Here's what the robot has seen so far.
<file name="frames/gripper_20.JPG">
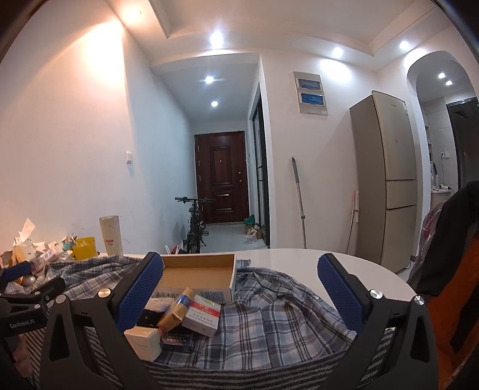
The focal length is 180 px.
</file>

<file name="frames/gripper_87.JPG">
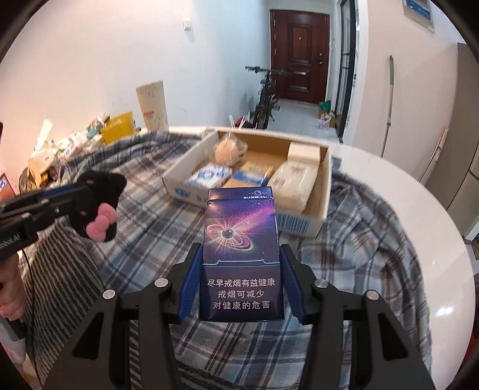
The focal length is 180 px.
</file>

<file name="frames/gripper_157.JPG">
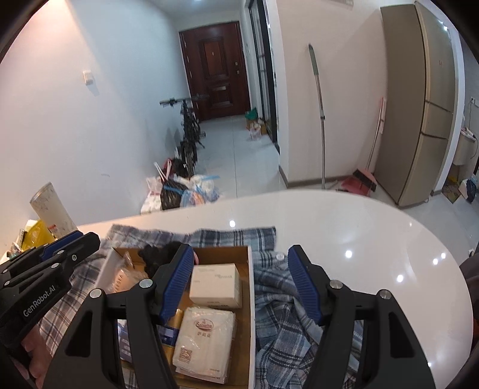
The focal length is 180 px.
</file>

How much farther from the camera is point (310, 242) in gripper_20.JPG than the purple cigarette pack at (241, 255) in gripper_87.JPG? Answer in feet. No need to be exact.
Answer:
5 feet
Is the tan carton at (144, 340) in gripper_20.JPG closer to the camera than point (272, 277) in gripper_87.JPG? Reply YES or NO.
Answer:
NO
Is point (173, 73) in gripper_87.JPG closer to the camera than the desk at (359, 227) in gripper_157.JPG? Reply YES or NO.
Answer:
NO
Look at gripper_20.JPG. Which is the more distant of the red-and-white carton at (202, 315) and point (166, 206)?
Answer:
point (166, 206)
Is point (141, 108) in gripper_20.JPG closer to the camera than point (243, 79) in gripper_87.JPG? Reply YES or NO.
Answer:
YES
